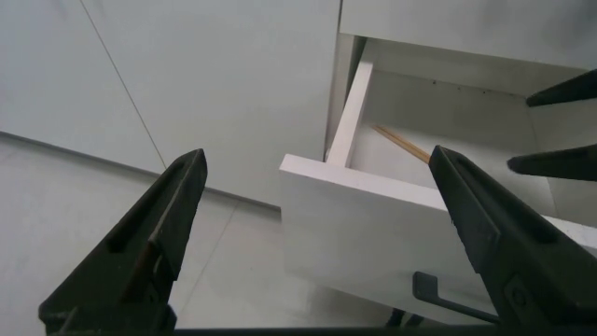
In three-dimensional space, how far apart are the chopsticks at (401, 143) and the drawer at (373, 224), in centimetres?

About 27.3 centimetres

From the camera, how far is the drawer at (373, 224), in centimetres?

About 24.7 centimetres

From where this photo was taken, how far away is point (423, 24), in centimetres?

About 32.5 centimetres

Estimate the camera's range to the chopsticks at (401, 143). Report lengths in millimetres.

About 484 millimetres

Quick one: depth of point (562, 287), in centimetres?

About 6.4 centimetres

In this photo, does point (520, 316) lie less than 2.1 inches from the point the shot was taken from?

No

